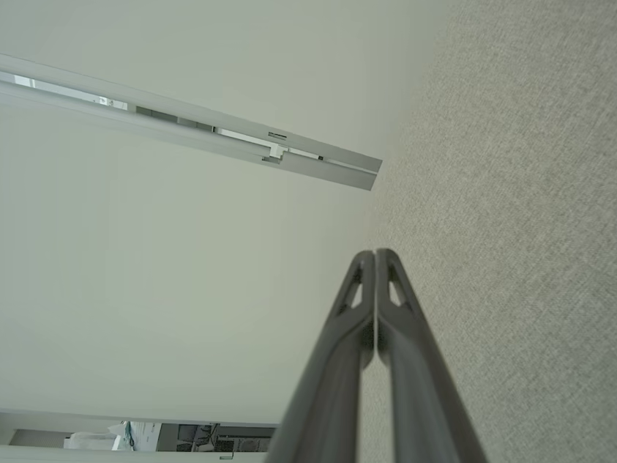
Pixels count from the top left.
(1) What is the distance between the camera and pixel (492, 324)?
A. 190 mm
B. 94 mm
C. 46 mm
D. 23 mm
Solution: A
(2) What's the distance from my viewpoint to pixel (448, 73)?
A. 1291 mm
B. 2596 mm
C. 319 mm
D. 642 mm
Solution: C
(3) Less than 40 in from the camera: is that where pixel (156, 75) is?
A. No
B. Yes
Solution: B
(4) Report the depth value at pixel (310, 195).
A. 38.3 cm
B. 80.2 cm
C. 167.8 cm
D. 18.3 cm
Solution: B
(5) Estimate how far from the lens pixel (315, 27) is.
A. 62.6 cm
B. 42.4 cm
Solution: A
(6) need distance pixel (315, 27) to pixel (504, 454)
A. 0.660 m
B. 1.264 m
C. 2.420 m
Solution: A
